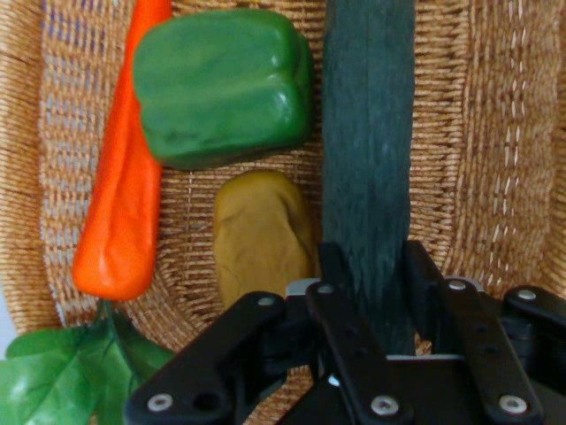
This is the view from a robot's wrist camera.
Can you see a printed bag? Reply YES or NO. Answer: NO
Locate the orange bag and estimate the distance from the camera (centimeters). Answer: I'd need a view that shows the orange bag, and this one doesn't.
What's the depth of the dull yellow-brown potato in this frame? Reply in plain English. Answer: Close to 23.5 centimeters.
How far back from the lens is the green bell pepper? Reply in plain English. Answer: Its depth is about 23.5 centimeters.
